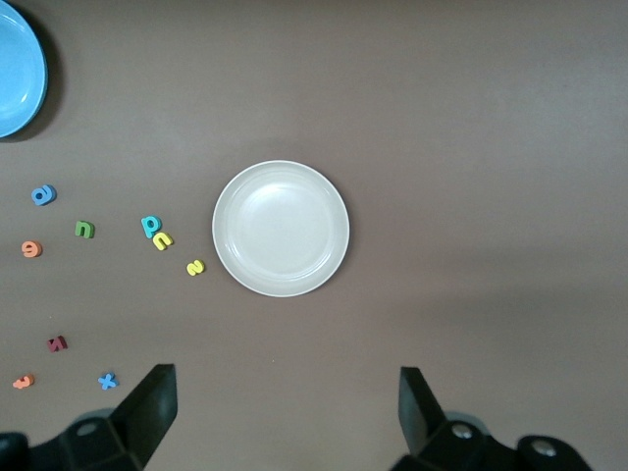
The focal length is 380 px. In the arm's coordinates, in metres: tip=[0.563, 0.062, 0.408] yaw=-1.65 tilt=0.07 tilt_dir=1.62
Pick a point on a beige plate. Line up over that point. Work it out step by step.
Beige plate: pixel (280, 228)
Going straight down, the gripper lands at: (324, 243)
Offset right in the picture ≈ -0.065 m
Offset up in the picture ≈ 0.023 m
Picture right, in the arm's axes = (cos(yaw), sin(yaw)) = (cos(-1.65), sin(-1.65)) = (-0.079, -0.997)
Picture up, in the arm's axes = (-sin(yaw), cos(yaw)) = (0.997, -0.079)
Move = offset right × picture right + offset up × picture up = -0.065 × (-0.079, -0.997) + 0.023 × (0.997, -0.079) = (0.028, 0.063) m
Goal = tip + move = (0.563, 0.062) + (0.028, 0.063) = (0.591, 0.125) m
Distance to move = √(0.028² + 0.063²) = 0.069 m
Lined up already (within 0.02 m)? 0.069 ≥ 0.02, so no
